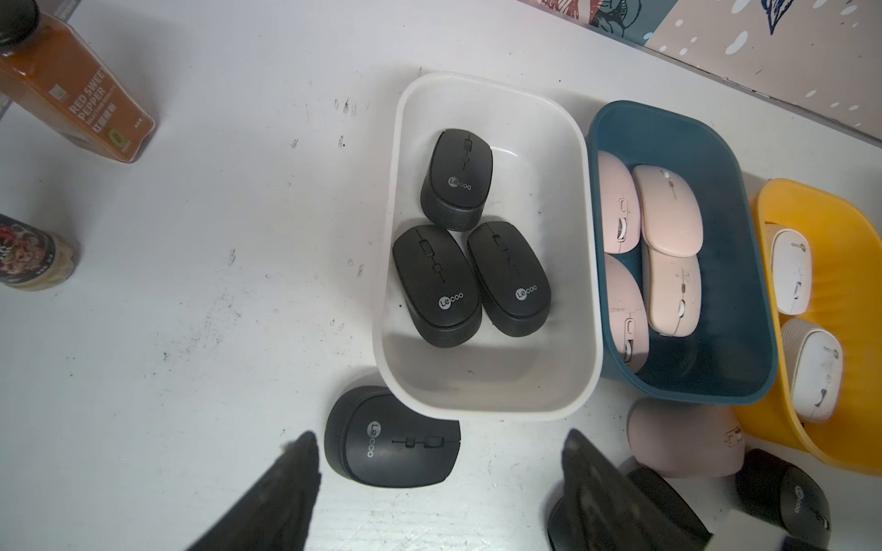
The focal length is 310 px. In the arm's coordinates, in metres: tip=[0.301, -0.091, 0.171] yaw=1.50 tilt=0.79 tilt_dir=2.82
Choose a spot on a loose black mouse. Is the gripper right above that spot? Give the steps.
Loose black mouse: at (390, 441)
Spot straight below the gripper: (393, 401)
Gap right in the picture ≈ -0.001 m
Gap up in the picture ≈ -0.024 m
Picture right, in the arm's axes = (cos(yaw), sin(yaw)) = (cos(1.50), sin(1.50)) = (0.071, 0.997)
Picture up, in the arm's axes = (-sin(yaw), cos(yaw)) = (-0.997, 0.071)
Move = gap right · picture right + gap up · picture up = -0.001 · (0.071, 0.997) + (-0.024) · (-0.997, 0.071) = (0.024, -0.003) m
Goal = tip + move = (0.301, -0.091) + (0.024, -0.003) = (0.325, -0.094) m
Distance to move = √(0.024² + (-0.003)²) = 0.024 m
Lined up (within 0.02 m)? 0.024 ≥ 0.02, so no
